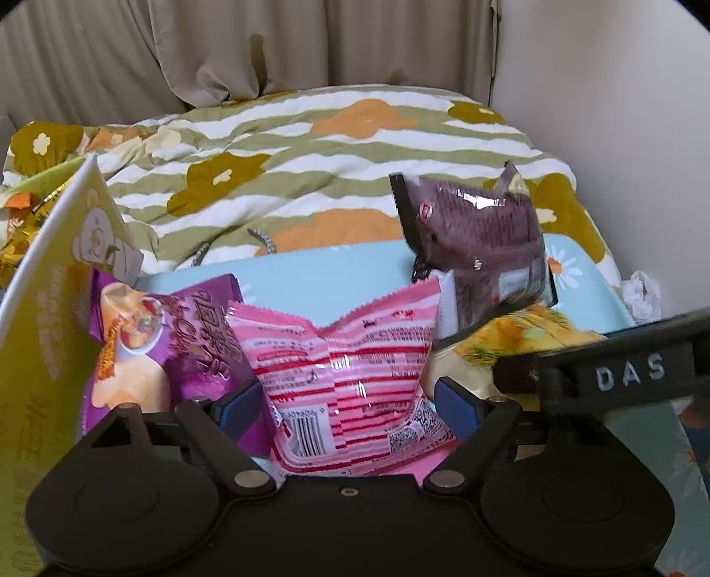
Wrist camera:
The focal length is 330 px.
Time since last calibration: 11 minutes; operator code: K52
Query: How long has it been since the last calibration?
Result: 11 minutes
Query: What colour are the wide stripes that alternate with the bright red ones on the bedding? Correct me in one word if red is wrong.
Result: Green
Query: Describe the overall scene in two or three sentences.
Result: A black gripper is positioned around a pink striped packet, with other wrapped snacks lying nearby on a light blue flowered surface. A yellow-green box stands at the left. Behind them are a bed with striped, flowered bedding and a beige curtain.
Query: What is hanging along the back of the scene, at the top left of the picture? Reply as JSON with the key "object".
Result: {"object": "curtain"}
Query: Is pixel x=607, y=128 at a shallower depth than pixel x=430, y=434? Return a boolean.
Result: False
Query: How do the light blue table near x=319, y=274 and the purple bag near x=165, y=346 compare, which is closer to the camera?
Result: The purple bag
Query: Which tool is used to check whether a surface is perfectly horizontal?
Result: A spirit level
